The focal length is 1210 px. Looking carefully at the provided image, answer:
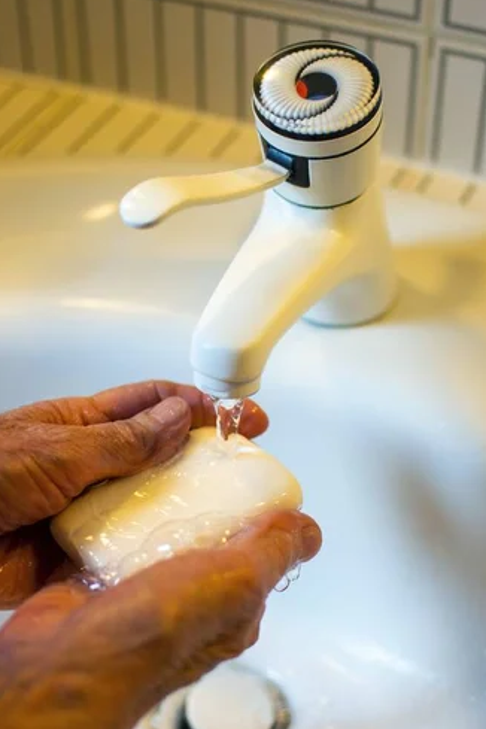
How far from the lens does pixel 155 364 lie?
626mm

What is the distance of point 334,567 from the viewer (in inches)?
24.7

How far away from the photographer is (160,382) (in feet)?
1.90

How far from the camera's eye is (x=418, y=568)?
60cm

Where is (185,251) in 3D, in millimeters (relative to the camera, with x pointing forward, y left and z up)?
(645, 30, 60)

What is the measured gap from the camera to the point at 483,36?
66 centimetres

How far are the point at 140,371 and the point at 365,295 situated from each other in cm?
13

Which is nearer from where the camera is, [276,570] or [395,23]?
[276,570]

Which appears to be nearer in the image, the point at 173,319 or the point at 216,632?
the point at 216,632

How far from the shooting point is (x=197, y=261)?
0.64 metres

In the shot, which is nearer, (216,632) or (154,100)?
(216,632)

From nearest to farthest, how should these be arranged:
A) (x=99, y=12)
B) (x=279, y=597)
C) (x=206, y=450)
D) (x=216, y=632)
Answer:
(x=216, y=632), (x=206, y=450), (x=279, y=597), (x=99, y=12)

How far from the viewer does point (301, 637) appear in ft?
2.14

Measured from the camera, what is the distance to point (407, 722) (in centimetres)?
61

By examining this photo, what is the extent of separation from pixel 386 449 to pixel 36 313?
0.19 meters

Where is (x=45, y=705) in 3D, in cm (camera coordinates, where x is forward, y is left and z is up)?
(40, 7, -11)

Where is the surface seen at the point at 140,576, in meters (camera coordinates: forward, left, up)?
(0.44, 0.04, -0.08)

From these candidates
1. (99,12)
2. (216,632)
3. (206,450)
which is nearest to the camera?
(216,632)

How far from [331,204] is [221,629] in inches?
7.5

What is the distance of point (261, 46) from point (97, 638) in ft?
1.43

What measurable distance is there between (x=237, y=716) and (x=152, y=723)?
44 mm

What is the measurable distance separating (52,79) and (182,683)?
1.64 ft

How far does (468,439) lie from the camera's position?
21.6 inches
